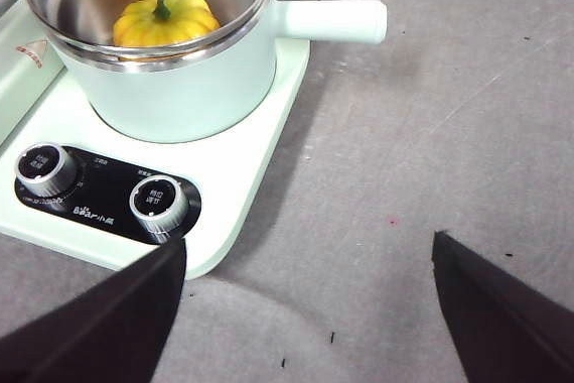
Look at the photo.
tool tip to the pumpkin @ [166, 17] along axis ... 24.3 cm.
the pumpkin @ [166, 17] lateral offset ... 10.5 cm to the left.
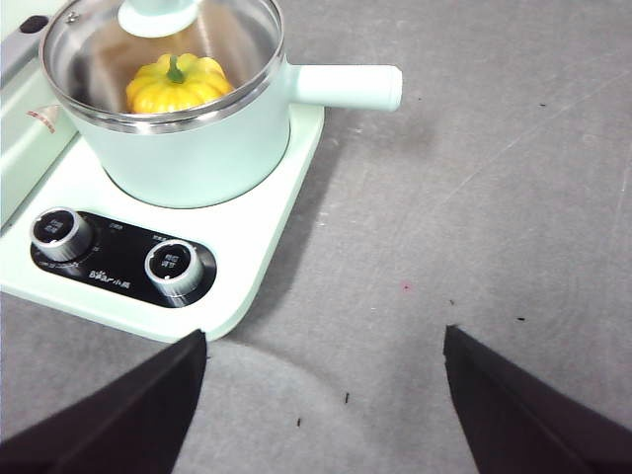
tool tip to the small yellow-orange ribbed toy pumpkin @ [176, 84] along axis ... 23.9 cm.
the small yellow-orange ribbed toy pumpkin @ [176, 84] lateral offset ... 10.8 cm to the left.
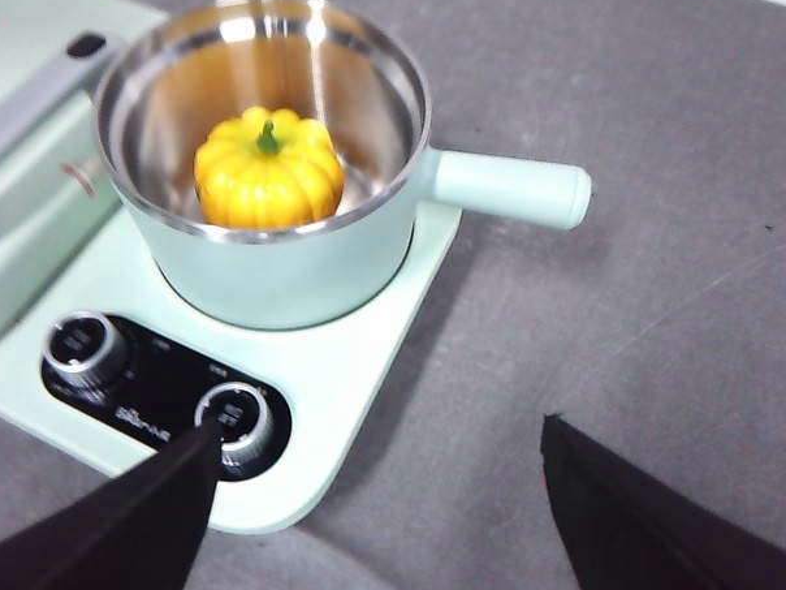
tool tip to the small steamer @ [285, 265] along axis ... 14.4 cm.
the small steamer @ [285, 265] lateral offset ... 4.3 cm to the left.
